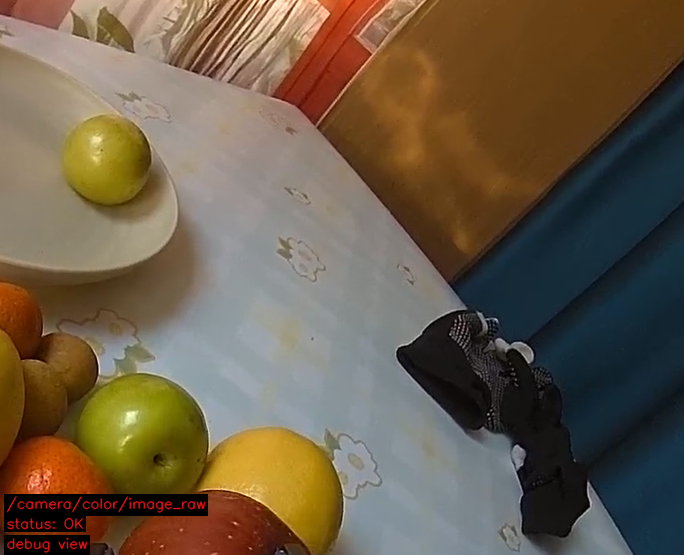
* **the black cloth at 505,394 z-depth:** 49.6 centimetres
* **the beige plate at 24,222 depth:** 28.7 centimetres
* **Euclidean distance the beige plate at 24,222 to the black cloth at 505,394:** 35.7 centimetres
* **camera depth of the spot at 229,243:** 40.9 centimetres
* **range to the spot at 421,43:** 86.2 centimetres
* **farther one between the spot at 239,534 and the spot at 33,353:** the spot at 33,353
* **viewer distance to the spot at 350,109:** 90.7 centimetres
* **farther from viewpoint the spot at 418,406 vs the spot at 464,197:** the spot at 464,197
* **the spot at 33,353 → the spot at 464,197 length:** 82.0 centimetres
